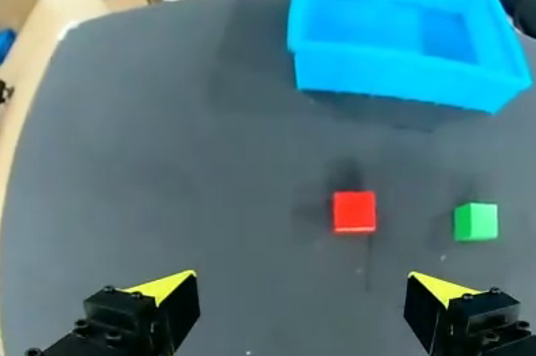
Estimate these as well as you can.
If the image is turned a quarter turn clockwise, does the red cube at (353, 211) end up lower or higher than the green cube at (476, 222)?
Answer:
Higher.
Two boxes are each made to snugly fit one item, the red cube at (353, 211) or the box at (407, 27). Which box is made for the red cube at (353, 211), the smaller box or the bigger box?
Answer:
The smaller box.
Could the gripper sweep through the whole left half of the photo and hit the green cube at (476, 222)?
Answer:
No.
